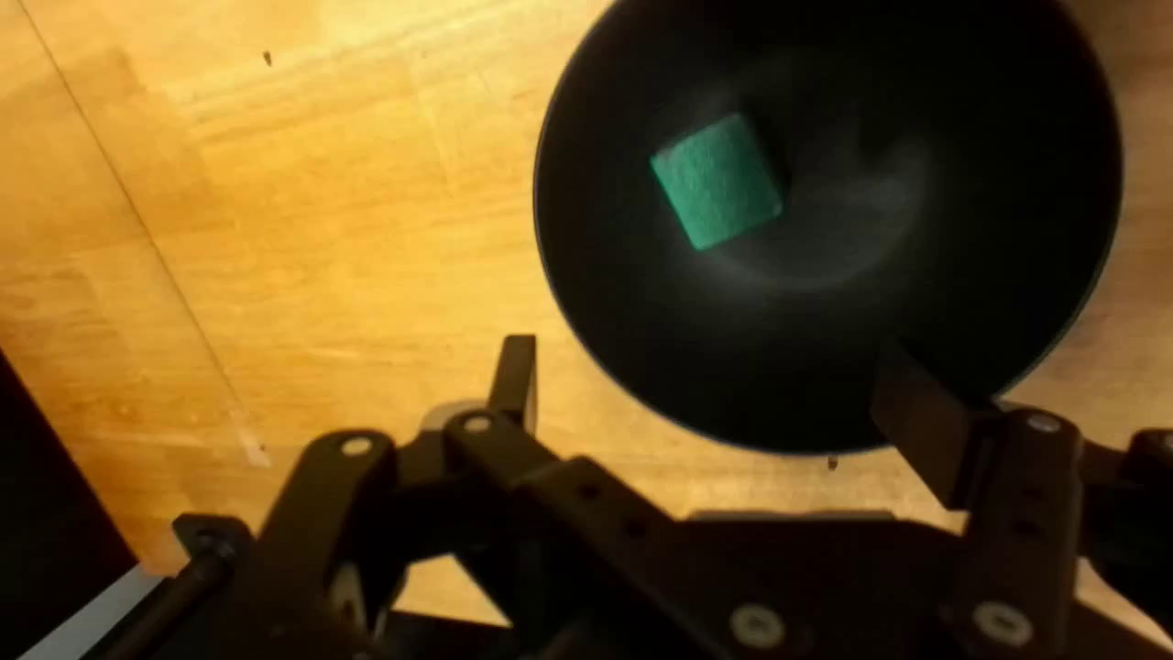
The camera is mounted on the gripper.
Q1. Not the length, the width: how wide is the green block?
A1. 0.044 metres

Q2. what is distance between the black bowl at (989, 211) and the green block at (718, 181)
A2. 0.095 metres

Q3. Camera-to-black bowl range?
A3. 0.235 metres

